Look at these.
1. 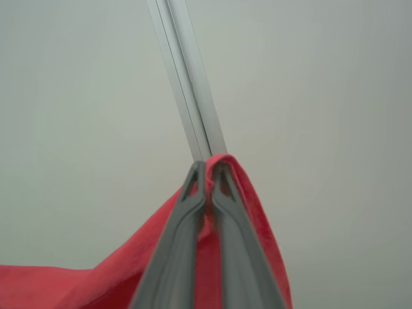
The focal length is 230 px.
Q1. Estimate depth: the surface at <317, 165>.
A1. Approx. 0.401 meters.

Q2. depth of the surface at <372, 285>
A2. Approx. 0.406 meters.

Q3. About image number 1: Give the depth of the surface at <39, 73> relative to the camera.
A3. Approx. 0.537 meters.

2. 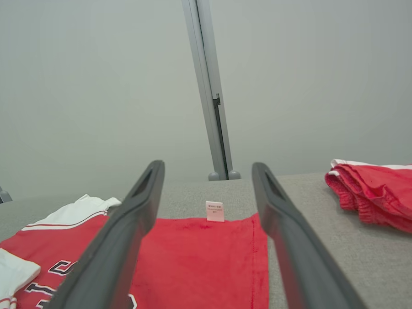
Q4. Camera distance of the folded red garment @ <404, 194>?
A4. Approx. 0.244 meters.

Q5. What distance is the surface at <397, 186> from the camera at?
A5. Approx. 0.259 meters.

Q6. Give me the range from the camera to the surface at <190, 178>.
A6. Approx. 0.802 meters.

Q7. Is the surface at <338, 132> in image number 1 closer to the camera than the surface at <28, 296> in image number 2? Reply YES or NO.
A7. NO.

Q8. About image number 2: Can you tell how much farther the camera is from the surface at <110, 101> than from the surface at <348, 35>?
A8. Approx. 0.188 meters.

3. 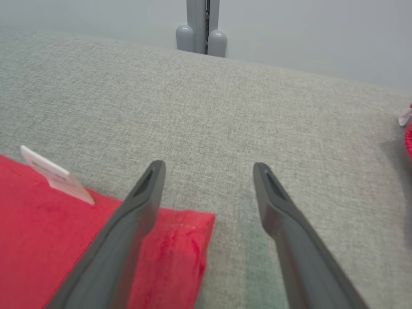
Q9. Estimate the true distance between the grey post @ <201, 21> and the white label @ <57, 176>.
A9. Approx. 0.467 meters.

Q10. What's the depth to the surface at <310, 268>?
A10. Approx. 0.060 meters.

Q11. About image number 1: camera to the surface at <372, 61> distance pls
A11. Approx. 0.353 meters.

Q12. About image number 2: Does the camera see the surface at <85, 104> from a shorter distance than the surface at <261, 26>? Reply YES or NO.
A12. NO.

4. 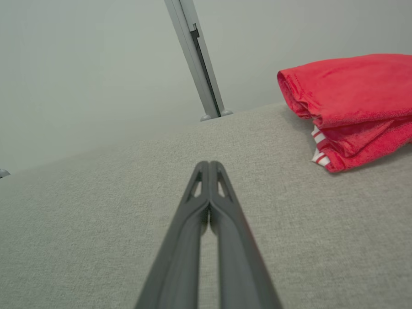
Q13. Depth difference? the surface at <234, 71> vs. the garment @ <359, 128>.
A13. Approx. 0.438 meters.

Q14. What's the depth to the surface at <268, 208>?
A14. Approx. 0.213 meters.

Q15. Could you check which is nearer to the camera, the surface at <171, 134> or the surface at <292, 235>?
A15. The surface at <292, 235>.

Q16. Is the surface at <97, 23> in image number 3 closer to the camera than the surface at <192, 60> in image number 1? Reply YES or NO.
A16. NO.

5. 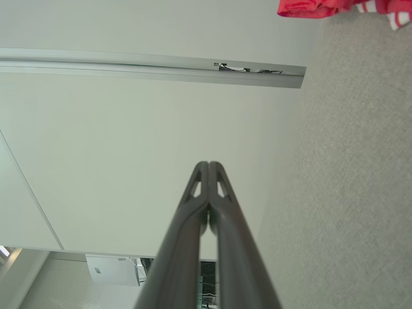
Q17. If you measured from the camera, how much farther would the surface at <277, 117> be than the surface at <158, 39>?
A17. Approx. 0.121 meters.

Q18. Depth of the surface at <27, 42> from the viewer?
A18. Approx. 0.616 meters.

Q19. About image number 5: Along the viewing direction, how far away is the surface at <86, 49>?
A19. Approx. 0.622 meters.

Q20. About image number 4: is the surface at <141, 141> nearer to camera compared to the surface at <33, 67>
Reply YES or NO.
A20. YES.

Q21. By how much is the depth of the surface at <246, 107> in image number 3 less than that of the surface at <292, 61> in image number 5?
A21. 0.454 meters.

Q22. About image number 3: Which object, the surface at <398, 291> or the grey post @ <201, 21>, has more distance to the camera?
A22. The grey post @ <201, 21>.

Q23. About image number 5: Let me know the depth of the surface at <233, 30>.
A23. Approx. 0.580 meters.

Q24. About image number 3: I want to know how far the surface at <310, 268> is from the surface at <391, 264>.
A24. Approx. 0.080 meters.

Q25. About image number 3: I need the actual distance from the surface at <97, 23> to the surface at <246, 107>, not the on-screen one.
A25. Approx. 0.511 meters.

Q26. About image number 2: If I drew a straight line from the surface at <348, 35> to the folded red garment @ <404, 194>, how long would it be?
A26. Approx. 0.492 meters.

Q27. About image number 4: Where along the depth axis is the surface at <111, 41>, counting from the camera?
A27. Approx. 0.633 meters.

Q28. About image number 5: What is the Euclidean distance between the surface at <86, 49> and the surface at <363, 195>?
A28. Approx. 0.718 meters.

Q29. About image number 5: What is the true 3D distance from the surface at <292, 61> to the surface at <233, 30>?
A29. Approx. 0.189 meters.

